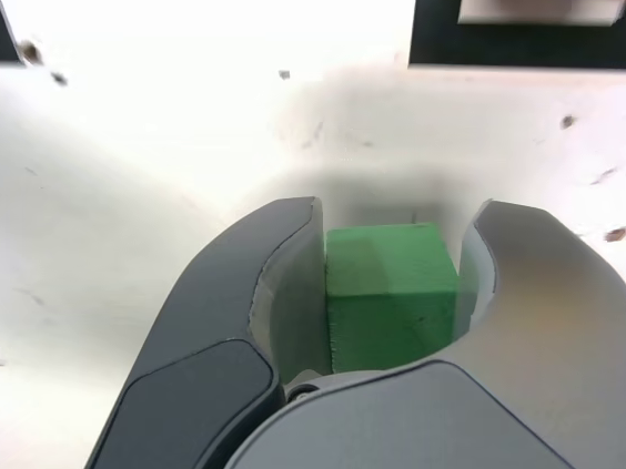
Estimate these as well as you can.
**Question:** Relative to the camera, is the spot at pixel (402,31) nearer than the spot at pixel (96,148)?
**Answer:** Yes

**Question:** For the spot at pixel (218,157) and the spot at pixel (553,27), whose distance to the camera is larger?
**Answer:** The spot at pixel (218,157)

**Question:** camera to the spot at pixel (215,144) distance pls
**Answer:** ~8.1 inches

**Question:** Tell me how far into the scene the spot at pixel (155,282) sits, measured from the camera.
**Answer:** ~9.9 inches

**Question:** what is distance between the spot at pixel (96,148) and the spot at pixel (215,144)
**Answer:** ~2.3 inches

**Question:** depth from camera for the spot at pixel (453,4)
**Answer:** ~6.7 inches

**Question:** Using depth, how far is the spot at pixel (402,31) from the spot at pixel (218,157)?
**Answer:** ~3.9 inches

